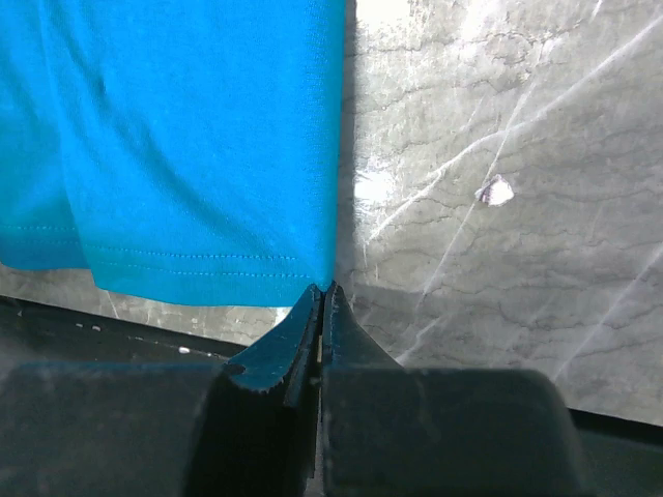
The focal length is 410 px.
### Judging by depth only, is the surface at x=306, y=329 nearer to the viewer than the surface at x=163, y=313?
yep

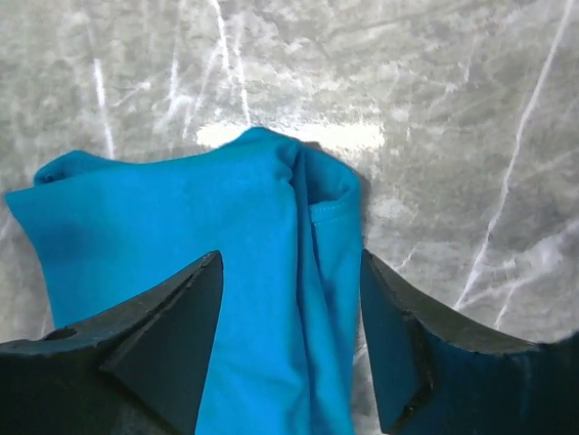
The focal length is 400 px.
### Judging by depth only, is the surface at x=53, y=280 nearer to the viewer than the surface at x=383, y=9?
nope

